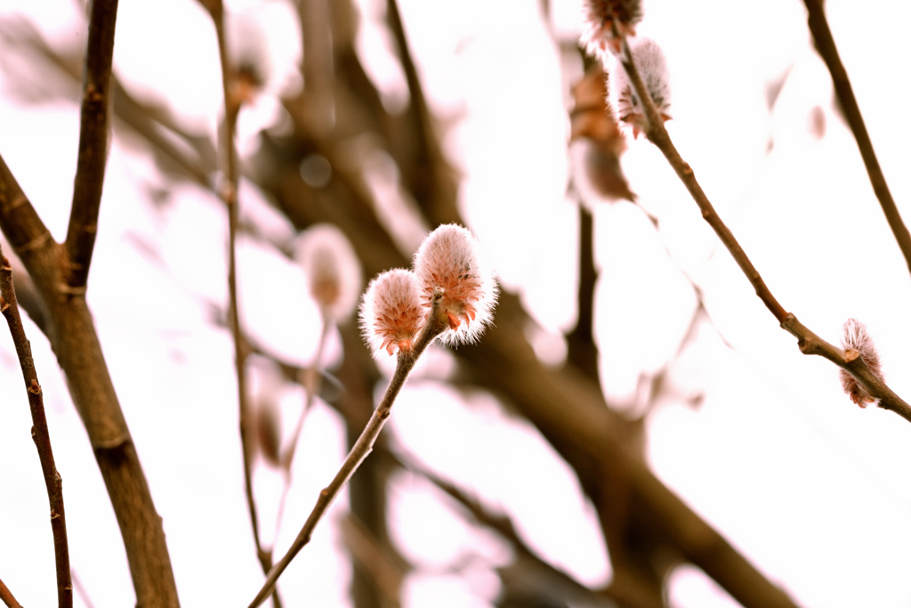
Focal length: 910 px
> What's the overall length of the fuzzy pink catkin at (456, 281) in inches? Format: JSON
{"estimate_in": 0.8}
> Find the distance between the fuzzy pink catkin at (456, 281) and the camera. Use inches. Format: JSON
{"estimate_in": 6.1}
